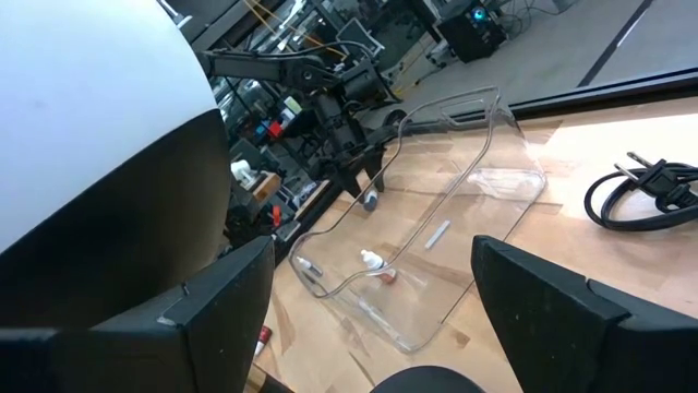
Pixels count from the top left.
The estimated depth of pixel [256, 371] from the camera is 179 millimetres.
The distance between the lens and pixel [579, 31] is 2330 millimetres.
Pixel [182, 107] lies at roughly 123 millimetres from the camera.
